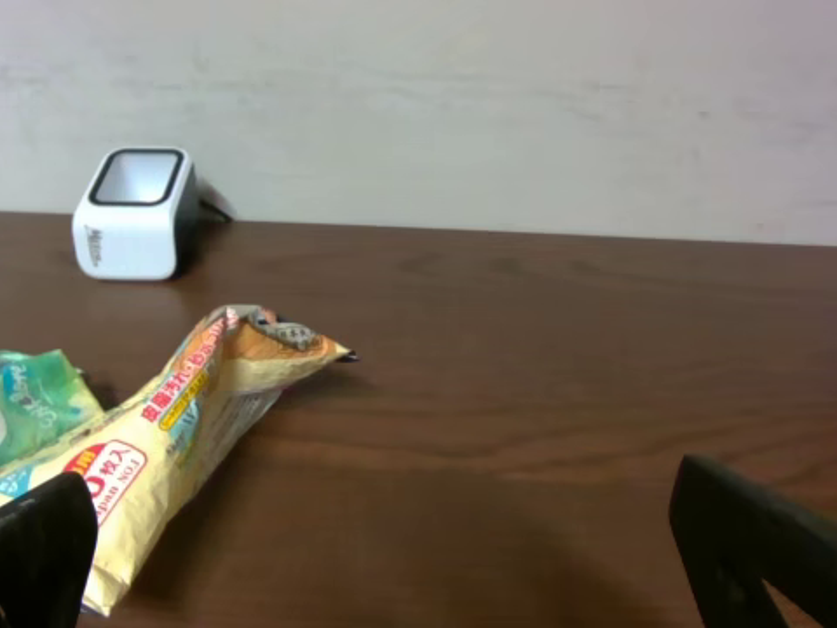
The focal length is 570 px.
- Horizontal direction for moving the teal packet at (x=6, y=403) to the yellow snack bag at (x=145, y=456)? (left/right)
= right
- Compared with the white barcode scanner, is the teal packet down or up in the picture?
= down
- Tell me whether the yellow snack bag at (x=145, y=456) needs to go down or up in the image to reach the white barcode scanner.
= up
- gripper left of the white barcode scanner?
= no
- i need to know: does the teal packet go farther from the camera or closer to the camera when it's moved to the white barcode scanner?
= farther
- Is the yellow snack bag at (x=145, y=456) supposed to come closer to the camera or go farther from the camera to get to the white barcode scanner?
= farther
